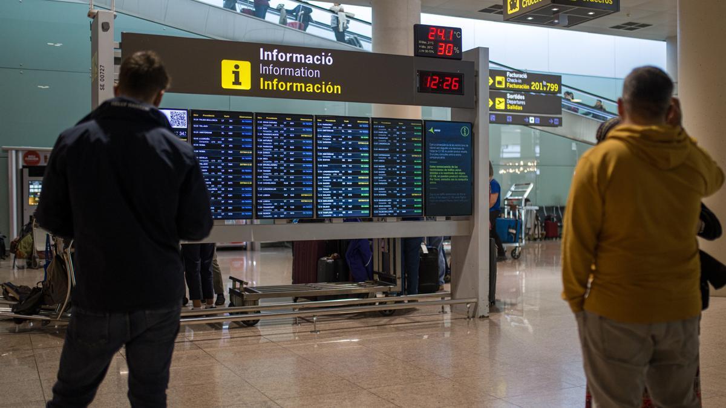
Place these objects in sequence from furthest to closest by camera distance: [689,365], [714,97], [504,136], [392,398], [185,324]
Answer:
[504,136] > [714,97] > [185,324] > [392,398] > [689,365]

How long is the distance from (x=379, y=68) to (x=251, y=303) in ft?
8.70

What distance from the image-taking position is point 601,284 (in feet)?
7.87

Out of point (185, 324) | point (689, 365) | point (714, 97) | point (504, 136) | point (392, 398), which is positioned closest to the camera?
point (689, 365)

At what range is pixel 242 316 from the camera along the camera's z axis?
6.44m

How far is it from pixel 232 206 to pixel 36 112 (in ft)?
36.5

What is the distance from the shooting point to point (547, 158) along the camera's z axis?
20938mm

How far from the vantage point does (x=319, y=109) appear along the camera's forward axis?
59.5 feet

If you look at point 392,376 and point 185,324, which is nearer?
point 392,376

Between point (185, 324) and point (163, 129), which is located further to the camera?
point (185, 324)

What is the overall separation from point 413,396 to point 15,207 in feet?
43.9

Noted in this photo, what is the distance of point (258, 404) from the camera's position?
4211 millimetres

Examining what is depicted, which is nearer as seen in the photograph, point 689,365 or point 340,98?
point 689,365

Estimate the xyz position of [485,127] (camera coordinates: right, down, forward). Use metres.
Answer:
(1.29, -0.81, 7.39)

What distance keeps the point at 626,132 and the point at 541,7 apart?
7490 mm

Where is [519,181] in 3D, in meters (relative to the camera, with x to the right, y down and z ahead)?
(4.61, -0.67, 20.52)

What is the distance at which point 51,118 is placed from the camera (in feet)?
51.2

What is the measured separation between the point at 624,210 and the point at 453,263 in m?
5.44

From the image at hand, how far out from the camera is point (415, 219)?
7383 mm

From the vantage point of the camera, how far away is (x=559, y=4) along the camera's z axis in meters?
9.22

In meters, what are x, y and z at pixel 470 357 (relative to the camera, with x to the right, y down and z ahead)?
(0.84, 1.20, 5.46)

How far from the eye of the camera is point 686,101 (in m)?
9.00

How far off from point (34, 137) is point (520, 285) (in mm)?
11355
